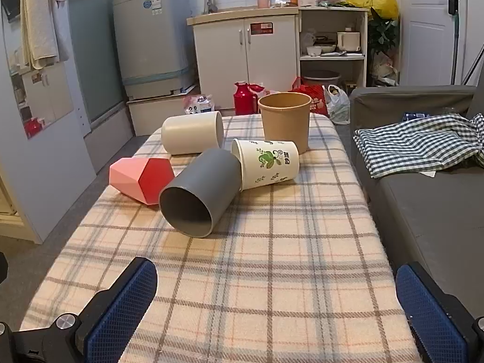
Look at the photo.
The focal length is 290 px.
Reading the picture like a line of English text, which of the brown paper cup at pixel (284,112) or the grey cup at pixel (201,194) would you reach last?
The brown paper cup.
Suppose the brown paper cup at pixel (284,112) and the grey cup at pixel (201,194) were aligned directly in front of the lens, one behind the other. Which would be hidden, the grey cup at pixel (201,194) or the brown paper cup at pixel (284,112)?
The brown paper cup.
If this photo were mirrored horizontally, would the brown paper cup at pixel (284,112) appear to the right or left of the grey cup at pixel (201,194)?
Left.
